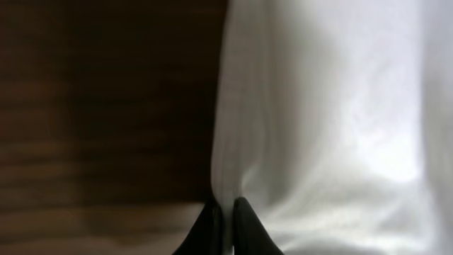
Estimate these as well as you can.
Which direction along each gripper axis, and how far, to get the fingertips on the white garment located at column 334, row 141? right 2.0 in / up 0.7 in / forward 0.9 in
